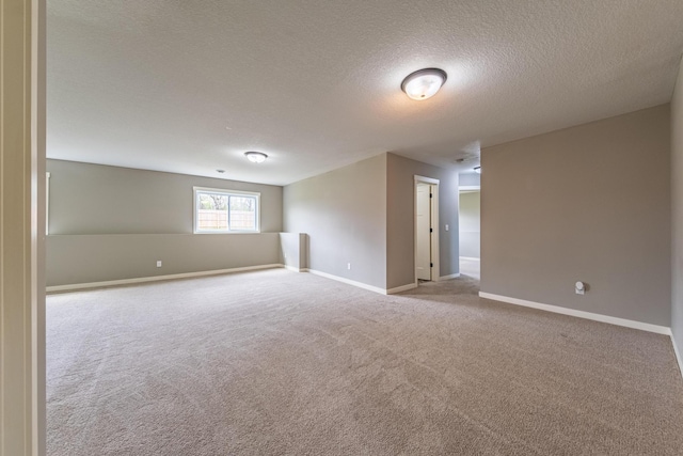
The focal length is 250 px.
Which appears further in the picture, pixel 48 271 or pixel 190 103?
pixel 48 271

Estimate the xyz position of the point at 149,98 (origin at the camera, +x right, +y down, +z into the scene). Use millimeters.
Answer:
(-1925, -1298, 2465)

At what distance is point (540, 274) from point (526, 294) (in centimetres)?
34

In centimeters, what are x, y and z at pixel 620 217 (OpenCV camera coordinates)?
(321, -12, 282)

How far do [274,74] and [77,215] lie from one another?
5.39 m

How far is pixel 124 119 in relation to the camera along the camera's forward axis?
2922 mm

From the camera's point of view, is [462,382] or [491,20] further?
[462,382]

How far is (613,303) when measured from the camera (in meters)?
2.87

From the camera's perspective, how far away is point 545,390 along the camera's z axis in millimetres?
1741

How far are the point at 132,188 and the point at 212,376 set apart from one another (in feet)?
17.3

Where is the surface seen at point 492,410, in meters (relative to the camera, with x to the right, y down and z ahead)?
(0.96, 1.16, 1.56)

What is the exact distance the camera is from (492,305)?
3.53m

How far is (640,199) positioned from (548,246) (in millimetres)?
982

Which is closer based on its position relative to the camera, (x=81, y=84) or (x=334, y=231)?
(x=81, y=84)

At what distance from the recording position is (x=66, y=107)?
2.64m

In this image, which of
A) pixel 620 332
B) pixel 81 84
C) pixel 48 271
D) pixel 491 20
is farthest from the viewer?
pixel 48 271

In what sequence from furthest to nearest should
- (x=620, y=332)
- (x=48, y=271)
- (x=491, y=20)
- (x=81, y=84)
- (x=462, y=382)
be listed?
(x=48, y=271) → (x=620, y=332) → (x=81, y=84) → (x=462, y=382) → (x=491, y=20)

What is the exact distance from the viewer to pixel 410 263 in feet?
15.0

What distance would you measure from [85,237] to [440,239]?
7.00 meters

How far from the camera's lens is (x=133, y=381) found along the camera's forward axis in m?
1.86

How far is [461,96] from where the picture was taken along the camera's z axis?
2398 millimetres

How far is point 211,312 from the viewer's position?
3307mm

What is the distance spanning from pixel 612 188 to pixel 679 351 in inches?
68.5
